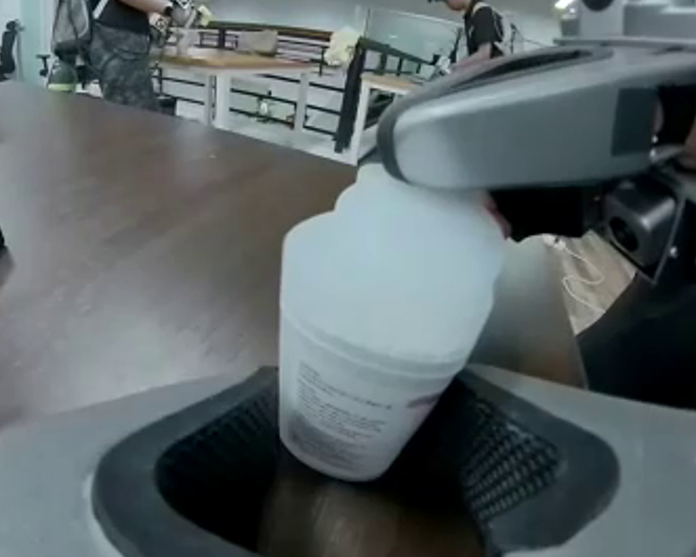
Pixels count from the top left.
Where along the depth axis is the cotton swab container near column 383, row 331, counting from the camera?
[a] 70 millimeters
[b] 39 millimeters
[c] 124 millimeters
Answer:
[a] 70 millimeters
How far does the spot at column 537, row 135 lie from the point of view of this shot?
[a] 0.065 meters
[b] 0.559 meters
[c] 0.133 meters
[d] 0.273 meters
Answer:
[a] 0.065 meters
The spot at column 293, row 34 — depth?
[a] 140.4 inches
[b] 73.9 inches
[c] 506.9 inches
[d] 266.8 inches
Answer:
[b] 73.9 inches
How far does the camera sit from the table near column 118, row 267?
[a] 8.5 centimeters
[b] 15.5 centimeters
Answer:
[b] 15.5 centimeters
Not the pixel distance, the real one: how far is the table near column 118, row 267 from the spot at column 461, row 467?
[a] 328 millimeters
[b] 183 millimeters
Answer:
[b] 183 millimeters
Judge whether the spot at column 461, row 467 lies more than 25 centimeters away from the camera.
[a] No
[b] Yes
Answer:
[a] No
